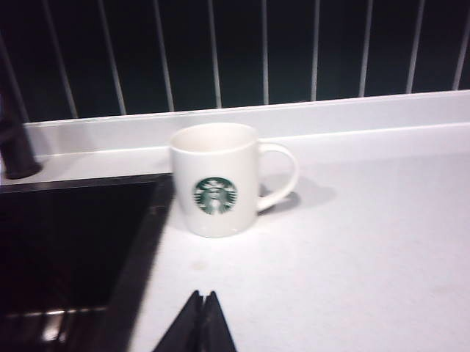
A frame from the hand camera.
Q1. How far forward of the tool tip is the mug @ 216,179, along the tool axis, in centimetres? Roughly is fine. Answer in a sentence.
A1. In the gripper's forward direction, the gap from the tips to the mug @ 216,179 measures 18 cm.

